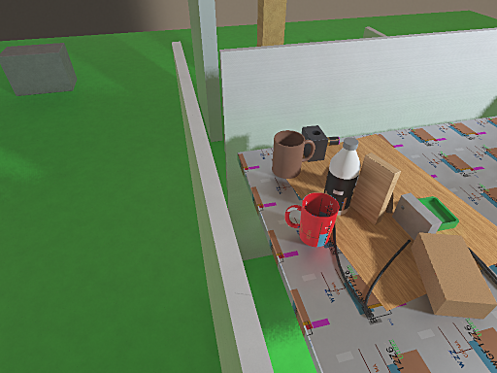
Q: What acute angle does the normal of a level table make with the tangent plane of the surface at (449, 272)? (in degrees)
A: 90
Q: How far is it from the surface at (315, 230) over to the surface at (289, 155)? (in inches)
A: 9
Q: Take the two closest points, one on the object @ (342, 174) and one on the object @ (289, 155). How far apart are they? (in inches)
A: 4
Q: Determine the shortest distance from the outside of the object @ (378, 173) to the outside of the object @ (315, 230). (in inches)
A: 4
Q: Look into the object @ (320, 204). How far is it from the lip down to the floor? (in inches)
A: 3
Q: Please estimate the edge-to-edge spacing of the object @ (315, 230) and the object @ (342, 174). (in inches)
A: 2
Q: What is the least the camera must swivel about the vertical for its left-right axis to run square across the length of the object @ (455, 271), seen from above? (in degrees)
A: 5
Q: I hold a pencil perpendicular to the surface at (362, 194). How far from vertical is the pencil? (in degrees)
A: 90
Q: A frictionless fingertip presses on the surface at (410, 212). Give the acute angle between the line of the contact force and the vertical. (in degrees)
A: 89
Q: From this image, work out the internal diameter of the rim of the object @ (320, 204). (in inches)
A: 3
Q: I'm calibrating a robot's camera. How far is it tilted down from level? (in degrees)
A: 41
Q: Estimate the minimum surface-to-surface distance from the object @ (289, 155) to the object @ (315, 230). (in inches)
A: 6
